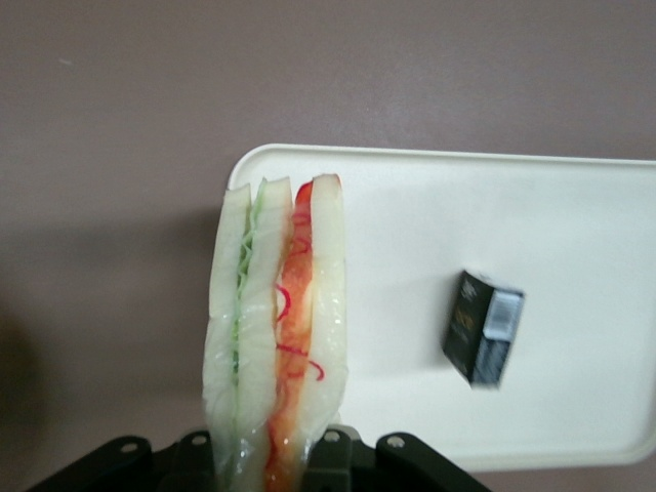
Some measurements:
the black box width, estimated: 53 mm
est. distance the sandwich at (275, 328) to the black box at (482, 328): 206 mm
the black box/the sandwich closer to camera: the sandwich
